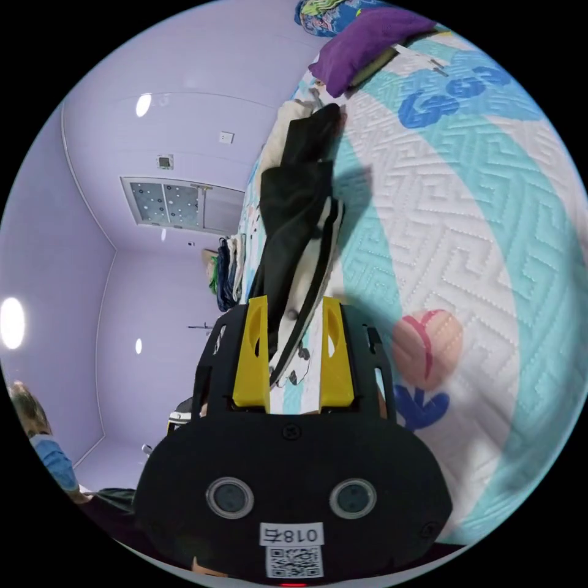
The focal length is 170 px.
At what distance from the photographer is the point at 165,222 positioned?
1.566 m

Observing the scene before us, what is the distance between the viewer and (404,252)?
9.5cm

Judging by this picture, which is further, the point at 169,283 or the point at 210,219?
the point at 169,283

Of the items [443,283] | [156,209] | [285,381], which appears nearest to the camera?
[443,283]

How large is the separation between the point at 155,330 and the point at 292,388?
103.60 inches

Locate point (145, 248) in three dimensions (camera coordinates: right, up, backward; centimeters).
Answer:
(-228.6, 77.4, -198.8)

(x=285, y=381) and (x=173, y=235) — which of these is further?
(x=173, y=235)

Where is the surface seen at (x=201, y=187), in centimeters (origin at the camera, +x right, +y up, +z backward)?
(-82.3, 98.8, -120.1)

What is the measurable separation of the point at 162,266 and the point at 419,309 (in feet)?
9.840

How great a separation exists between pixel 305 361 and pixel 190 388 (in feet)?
8.443

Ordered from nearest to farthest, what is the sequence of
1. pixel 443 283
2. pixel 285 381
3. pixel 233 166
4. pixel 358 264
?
pixel 443 283 → pixel 358 264 → pixel 285 381 → pixel 233 166

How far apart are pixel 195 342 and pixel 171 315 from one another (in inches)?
20.92

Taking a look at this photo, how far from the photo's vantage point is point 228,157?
963mm

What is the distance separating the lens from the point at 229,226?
179.6 cm

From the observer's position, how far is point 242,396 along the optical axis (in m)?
0.060

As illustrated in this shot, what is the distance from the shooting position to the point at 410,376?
8.0 cm

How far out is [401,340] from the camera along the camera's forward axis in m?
0.091

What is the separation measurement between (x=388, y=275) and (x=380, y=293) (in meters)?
0.013

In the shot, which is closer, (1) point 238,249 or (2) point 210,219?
(1) point 238,249

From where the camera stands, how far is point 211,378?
6.5cm

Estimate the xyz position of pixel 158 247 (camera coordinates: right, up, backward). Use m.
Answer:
(-2.013, 0.764, -2.014)

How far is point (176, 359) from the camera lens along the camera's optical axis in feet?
6.509

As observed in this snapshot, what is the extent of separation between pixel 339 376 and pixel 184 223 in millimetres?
2246
